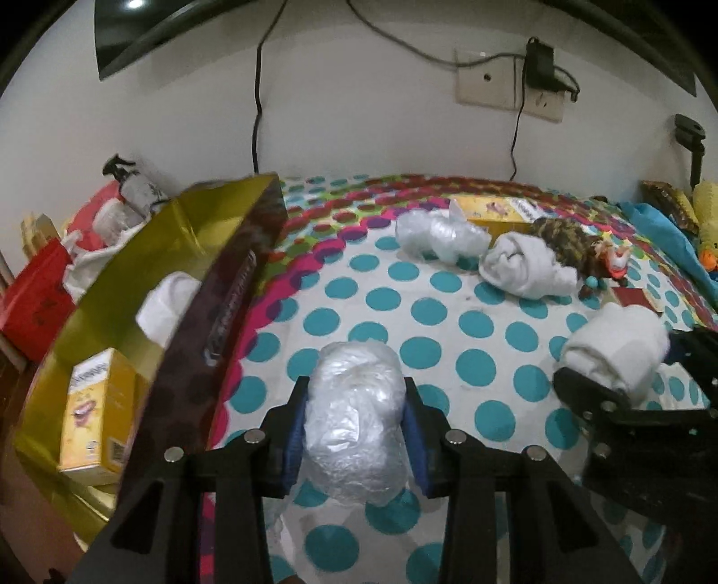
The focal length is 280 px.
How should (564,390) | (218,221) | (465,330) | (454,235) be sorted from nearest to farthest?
(564,390), (465,330), (454,235), (218,221)

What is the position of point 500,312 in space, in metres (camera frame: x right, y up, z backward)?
(0.101, -0.002, -0.173)

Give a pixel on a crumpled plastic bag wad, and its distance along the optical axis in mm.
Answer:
(355,418), 90 mm

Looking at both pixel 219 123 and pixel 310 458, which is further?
pixel 219 123

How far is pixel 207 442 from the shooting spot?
12.6 centimetres

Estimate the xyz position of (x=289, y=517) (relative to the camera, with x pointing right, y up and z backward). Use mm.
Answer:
(-30, -96, -99)

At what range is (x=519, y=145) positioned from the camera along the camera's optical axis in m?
0.30

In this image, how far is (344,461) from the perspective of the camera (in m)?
0.08

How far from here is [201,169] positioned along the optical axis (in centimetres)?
38.7

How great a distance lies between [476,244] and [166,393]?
212 millimetres

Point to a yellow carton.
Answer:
(95, 418)

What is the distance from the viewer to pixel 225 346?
0.16 meters

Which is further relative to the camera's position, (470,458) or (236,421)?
(236,421)

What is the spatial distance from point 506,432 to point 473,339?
63 millimetres

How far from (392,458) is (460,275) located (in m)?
0.16

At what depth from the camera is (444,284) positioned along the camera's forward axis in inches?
7.77

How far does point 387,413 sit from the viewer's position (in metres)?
0.09

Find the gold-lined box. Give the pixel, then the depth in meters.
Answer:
(134, 286), 0.223 meters

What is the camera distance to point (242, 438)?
2.88 inches

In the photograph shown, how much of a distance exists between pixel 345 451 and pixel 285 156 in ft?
1.37
